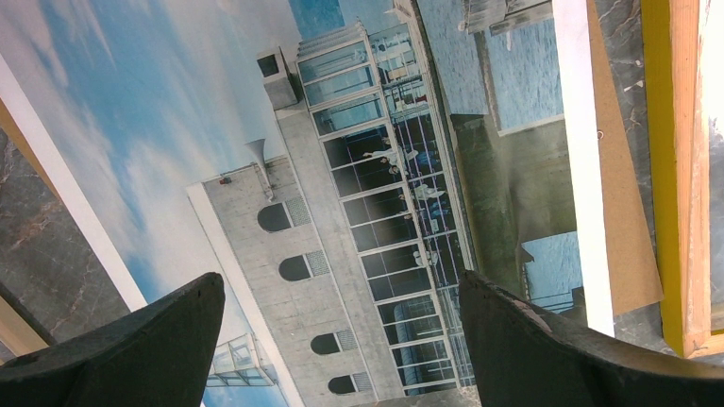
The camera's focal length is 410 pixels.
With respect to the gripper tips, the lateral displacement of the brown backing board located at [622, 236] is 16 centimetres right.
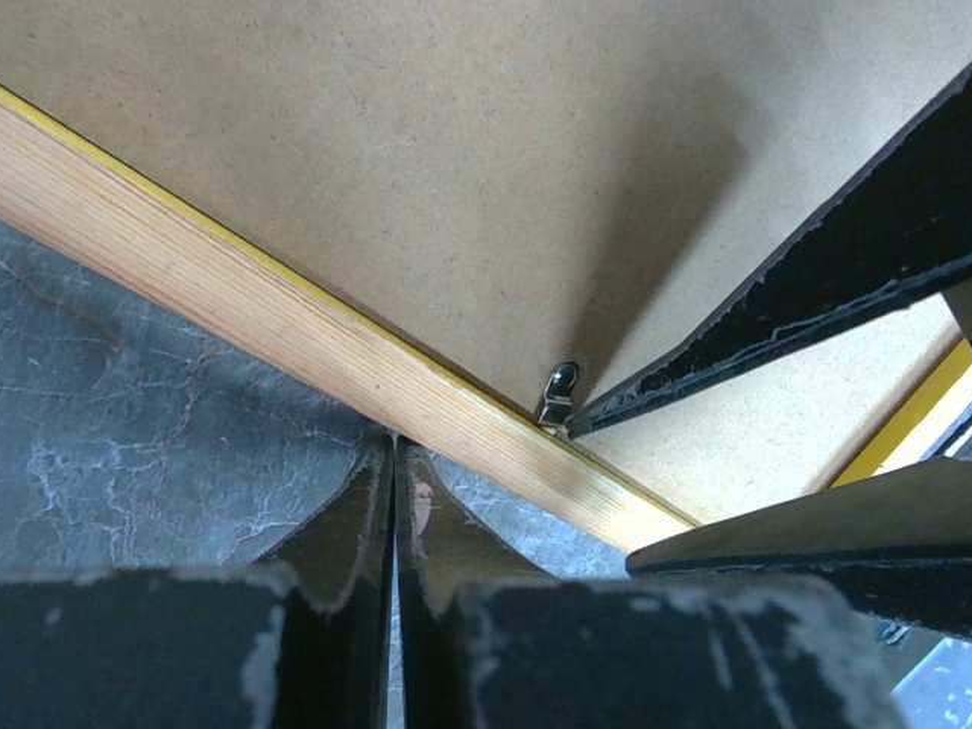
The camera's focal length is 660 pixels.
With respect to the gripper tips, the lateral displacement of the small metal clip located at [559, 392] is 4 centimetres right.
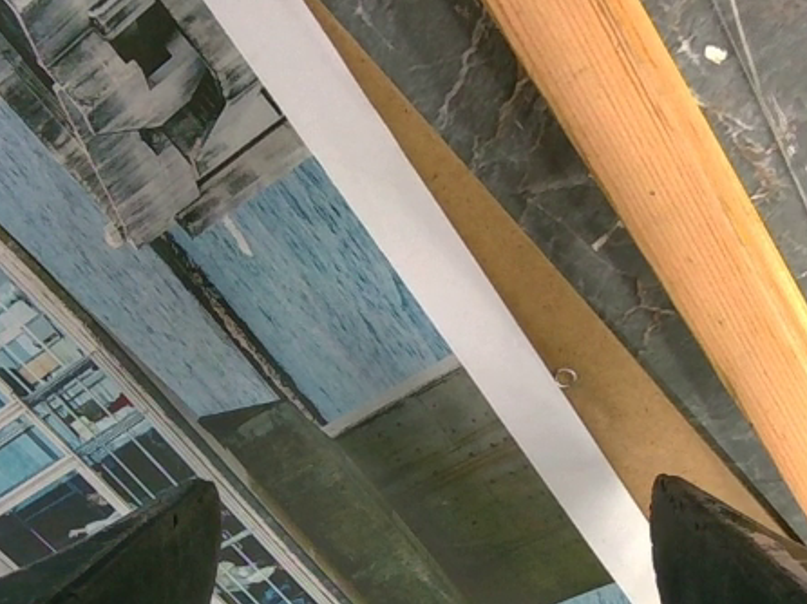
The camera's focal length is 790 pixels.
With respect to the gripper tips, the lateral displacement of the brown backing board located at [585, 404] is 3 centimetres right.
